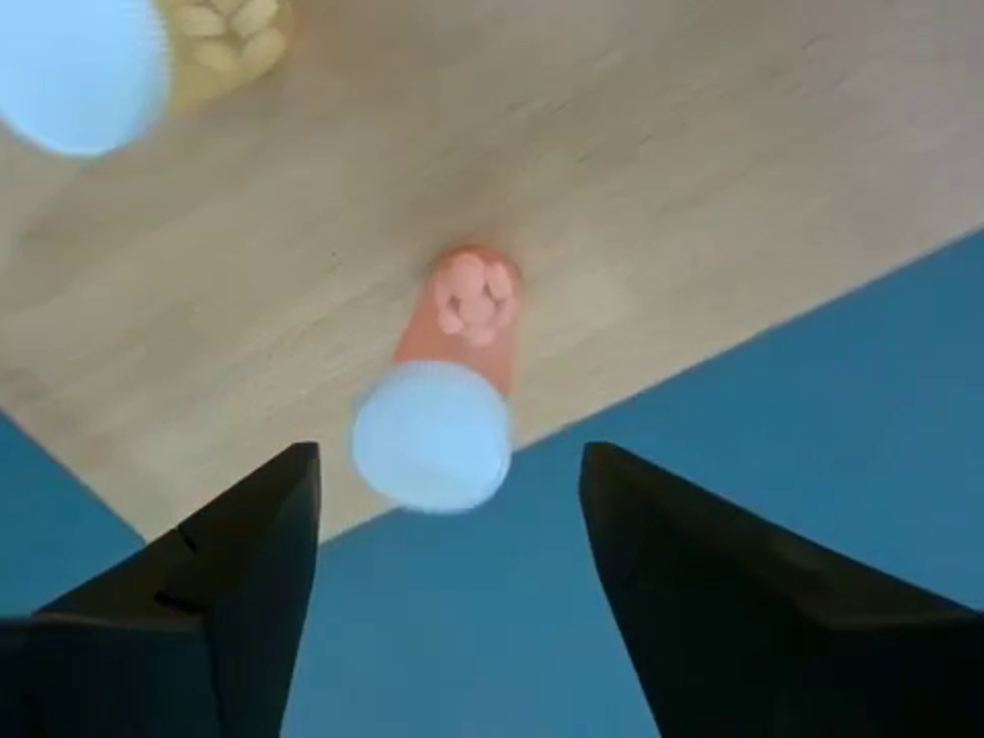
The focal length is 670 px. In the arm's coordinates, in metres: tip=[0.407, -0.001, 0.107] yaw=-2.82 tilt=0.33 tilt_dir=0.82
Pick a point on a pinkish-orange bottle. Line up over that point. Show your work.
Pinkish-orange bottle: pixel (445, 390)
Where the gripper would land: (470, 476)
Error right in the image: about -0.005 m
Error up in the image: about 0.014 m
Image right, in the arm's axes = (cos(yaw), sin(yaw)) = (cos(-2.82), sin(-2.82)) = (-0.949, -0.316)
Image up, in the arm's axes = (-sin(yaw), cos(yaw)) = (0.316, -0.949)
Move = error right * image right + error up * image up = -0.005 * (-0.949, -0.316) + 0.014 * (0.316, -0.949) = (0.009, -0.012) m
Goal = tip + move = (0.407, -0.001) + (0.009, -0.012) = (0.416, -0.013) m
Length of the move = sqrt(0.009^2 + (-0.012)^2) = 0.015 m
Lined up before the move (within 0.02 m)? 0.015 < 0.02, so yes
